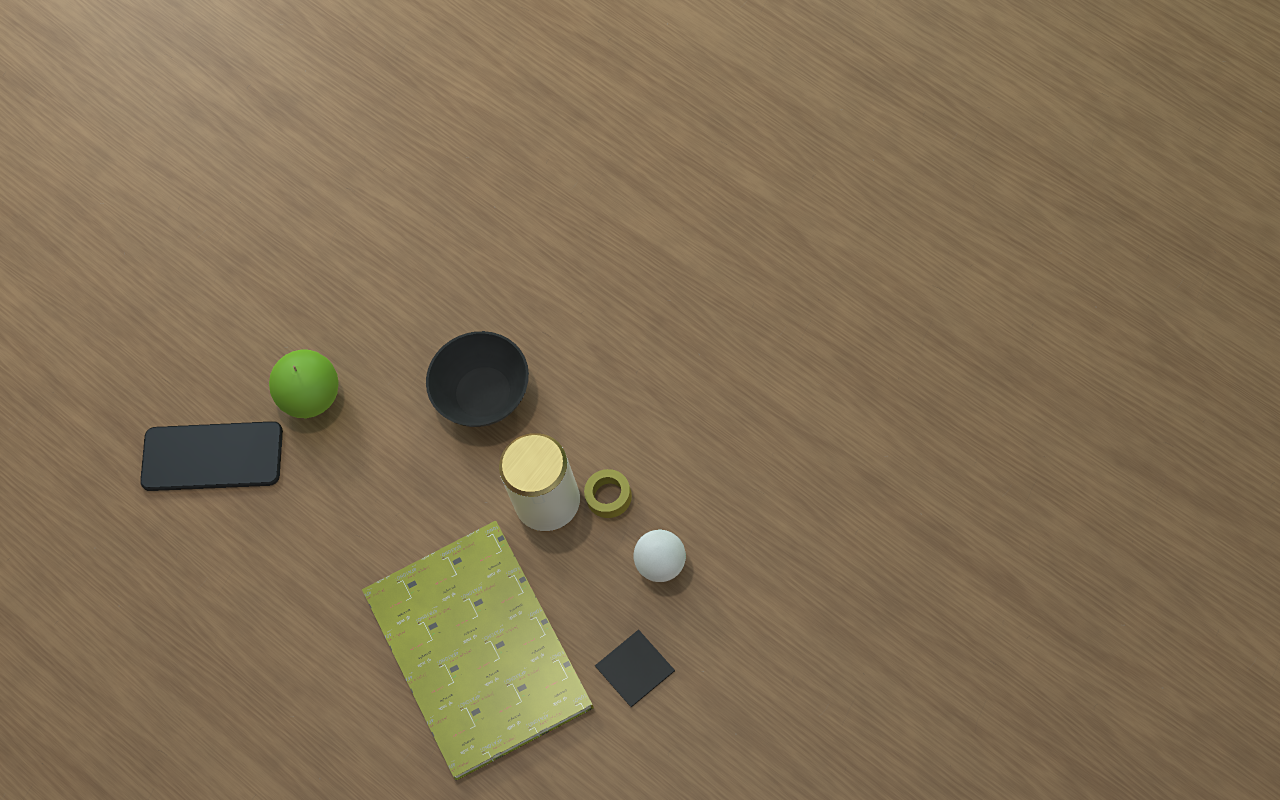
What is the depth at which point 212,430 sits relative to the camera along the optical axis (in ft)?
9.124

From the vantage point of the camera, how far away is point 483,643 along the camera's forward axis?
2628 mm

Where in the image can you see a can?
(539, 482)

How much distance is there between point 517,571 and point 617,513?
5.04 inches

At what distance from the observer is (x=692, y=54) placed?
9.599 ft

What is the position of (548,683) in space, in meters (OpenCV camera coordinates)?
(-0.098, 0.304, 2.601)

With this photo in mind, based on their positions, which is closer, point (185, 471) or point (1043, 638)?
point (1043, 638)

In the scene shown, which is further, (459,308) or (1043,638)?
(459,308)

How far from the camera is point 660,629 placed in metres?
2.626

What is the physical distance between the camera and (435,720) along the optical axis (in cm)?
259.8

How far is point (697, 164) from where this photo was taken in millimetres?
2862

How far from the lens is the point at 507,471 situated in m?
2.604

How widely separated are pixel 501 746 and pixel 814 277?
0.648m

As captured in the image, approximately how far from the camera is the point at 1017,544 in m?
2.619

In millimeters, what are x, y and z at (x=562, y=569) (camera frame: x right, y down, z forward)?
(-85, 186, 2669)

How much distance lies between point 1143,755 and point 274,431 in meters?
1.029

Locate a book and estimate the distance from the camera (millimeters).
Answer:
(477, 650), 2626 millimeters

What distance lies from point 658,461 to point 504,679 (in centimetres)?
30.2
